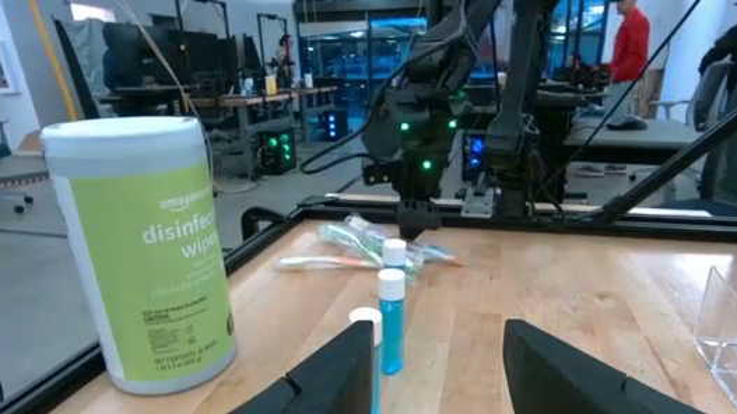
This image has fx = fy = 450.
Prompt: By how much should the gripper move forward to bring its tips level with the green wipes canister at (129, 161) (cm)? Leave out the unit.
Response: 21.7

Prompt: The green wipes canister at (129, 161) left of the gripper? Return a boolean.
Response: True

